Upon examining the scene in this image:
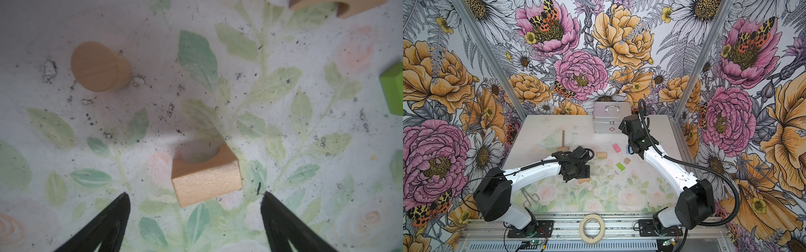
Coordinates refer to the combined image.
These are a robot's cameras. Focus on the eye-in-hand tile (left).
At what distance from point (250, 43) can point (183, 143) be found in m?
0.108

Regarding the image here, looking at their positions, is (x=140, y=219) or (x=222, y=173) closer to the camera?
(x=222, y=173)

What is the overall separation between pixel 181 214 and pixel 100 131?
119 millimetres

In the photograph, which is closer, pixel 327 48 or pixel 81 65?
pixel 81 65

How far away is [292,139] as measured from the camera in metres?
0.157

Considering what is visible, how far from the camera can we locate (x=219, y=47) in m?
0.126

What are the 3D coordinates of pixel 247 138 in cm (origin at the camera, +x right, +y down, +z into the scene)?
(5.4, 1.7, 15.0)

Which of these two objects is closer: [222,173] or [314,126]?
[222,173]

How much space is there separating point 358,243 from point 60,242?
39.1 centimetres

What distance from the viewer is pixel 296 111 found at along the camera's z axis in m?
0.149

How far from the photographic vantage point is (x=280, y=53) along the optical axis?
13.4 centimetres

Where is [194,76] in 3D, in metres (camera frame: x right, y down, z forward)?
(-0.002, -0.038, 0.129)

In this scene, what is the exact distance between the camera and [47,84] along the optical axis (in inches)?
4.60

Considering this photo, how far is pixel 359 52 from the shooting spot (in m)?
0.143

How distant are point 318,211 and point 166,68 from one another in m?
0.250

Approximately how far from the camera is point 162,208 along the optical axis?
15.7 centimetres

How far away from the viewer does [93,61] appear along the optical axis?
0.299 feet
